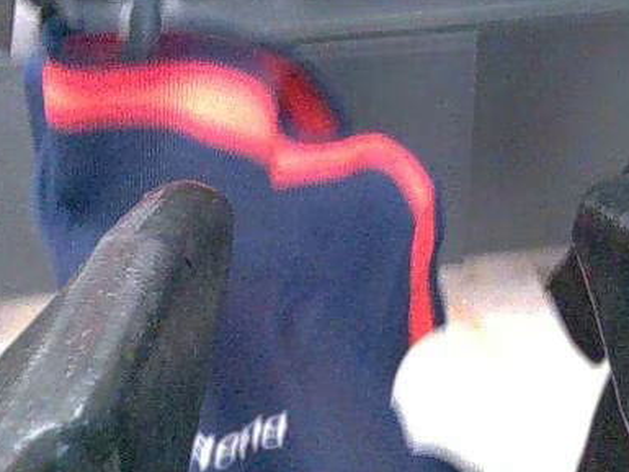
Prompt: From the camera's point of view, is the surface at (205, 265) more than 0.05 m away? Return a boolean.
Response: true

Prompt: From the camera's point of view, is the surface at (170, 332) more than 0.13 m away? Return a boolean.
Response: false

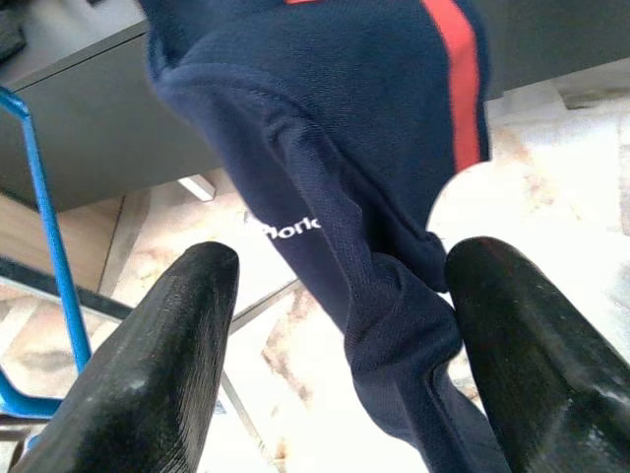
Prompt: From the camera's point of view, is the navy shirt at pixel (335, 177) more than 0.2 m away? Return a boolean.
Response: false

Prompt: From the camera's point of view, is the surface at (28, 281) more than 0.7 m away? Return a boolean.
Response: false

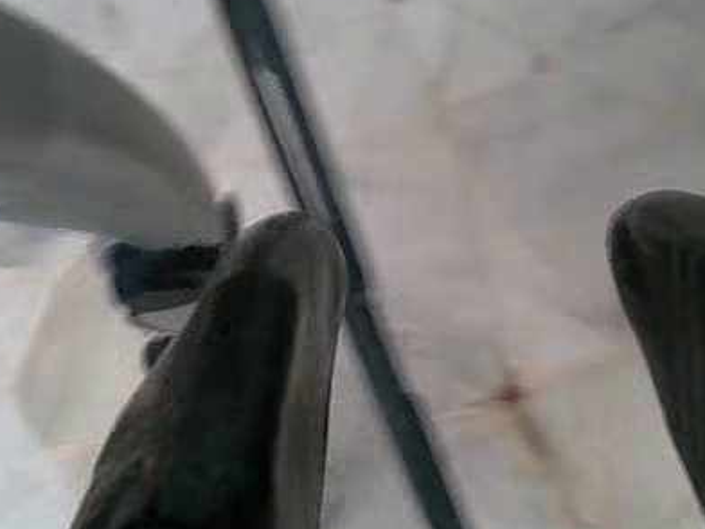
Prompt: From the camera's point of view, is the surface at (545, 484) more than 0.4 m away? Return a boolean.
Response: true

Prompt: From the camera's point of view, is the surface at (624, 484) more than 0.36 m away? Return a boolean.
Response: true

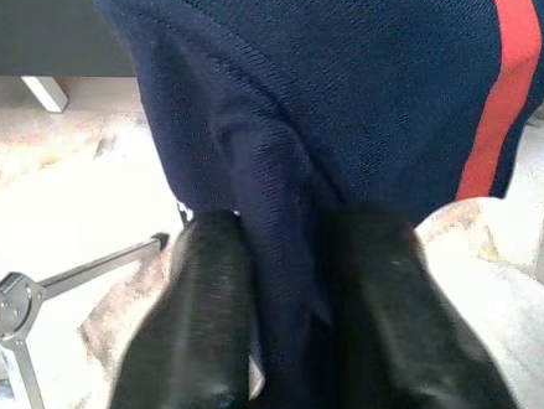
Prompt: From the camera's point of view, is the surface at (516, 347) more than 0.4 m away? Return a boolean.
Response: true

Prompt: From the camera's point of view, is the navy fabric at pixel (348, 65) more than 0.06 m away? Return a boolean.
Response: true

